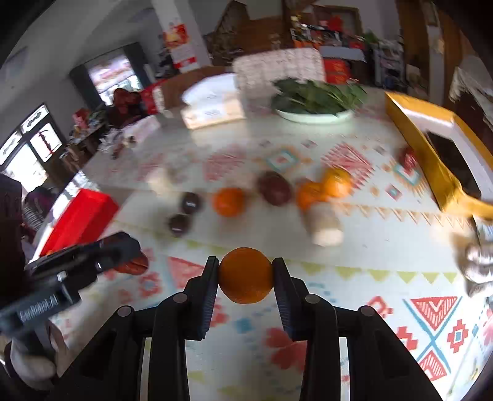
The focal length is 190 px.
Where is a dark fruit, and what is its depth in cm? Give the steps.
Pixel: (273, 185)
Edge pixels: (264, 198), (284, 178)
Size in pixels = sqrt((284 - 264)**2 + (198 - 178)**2) = 28 px
Physical size ~ 2.9 cm
Distance = focal length * physical size / size in pixels = 190 * 2.9 / 28 = 19.7 cm
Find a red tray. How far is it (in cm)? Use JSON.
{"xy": [83, 208], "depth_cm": 35.6}
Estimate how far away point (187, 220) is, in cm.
20.3
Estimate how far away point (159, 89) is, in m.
0.83
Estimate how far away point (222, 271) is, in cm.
11.2
